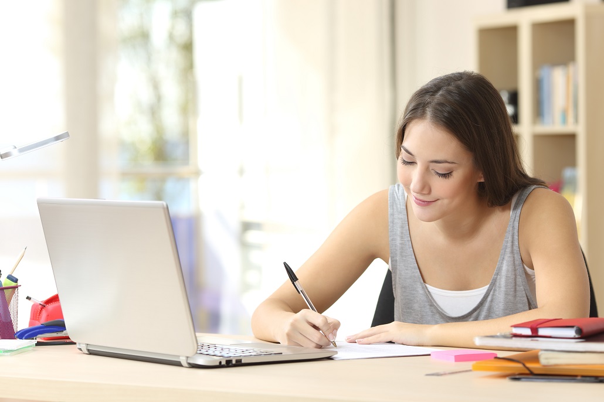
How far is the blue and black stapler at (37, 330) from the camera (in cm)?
288.8
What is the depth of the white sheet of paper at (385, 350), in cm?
275.9
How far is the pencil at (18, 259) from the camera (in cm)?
296.2
